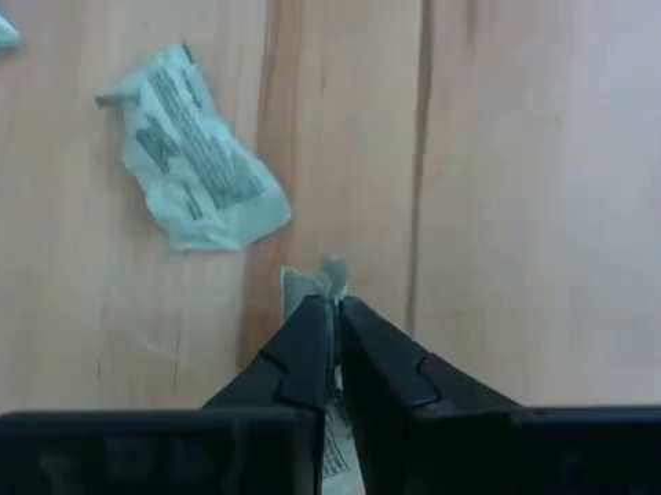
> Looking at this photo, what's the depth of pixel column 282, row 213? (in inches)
Around 4.5in.
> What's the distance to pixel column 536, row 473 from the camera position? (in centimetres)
Close to 3.7cm.
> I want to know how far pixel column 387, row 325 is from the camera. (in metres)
0.089m, roughly.
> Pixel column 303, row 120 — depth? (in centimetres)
The depth is 12.0cm.
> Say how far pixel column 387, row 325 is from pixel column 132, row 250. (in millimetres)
Roughly 68mm in a straight line.
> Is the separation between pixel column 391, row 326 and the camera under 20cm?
yep
